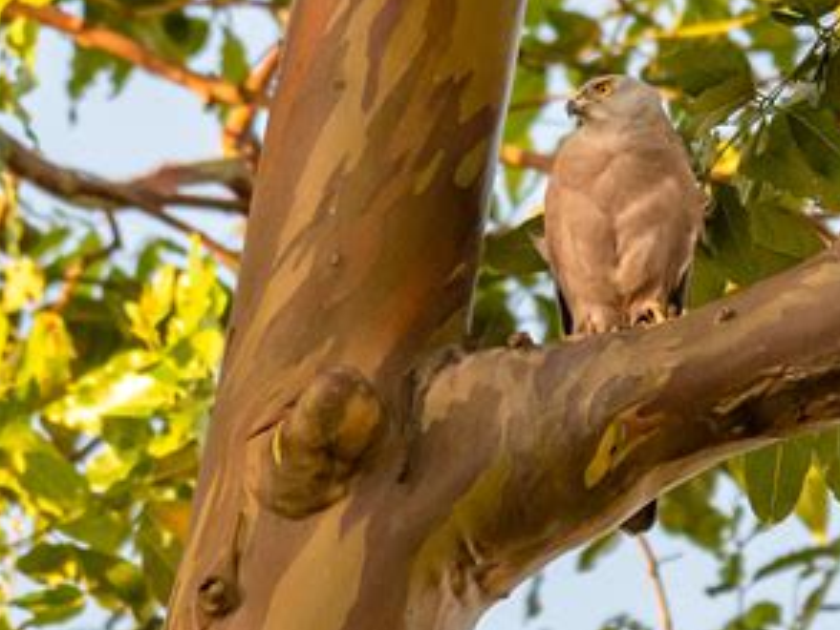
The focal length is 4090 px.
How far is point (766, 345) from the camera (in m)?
2.134
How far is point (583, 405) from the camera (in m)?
2.181
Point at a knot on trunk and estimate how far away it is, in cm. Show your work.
Location: (322, 442)
Edge pixels: (276, 511), (365, 379)
Span in pixels = sqrt((365 - 276)**2 + (511 - 379)**2) = 159 px
True span ~ 8.7 cm
Distance = focal length * true span / span in pixels = 4090 * 8.7 / 159 = 223.8 cm
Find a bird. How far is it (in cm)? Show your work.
Location: (623, 213)
Edge pixels: (617, 75), (623, 528)
Span in pixels = sqrt((623 - 617)**2 + (528 - 75)**2) = 453 px
True span ~ 27.5 cm
Distance = focal length * true span / span in pixels = 4090 * 27.5 / 453 = 248.3 cm
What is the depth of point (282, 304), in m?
2.318
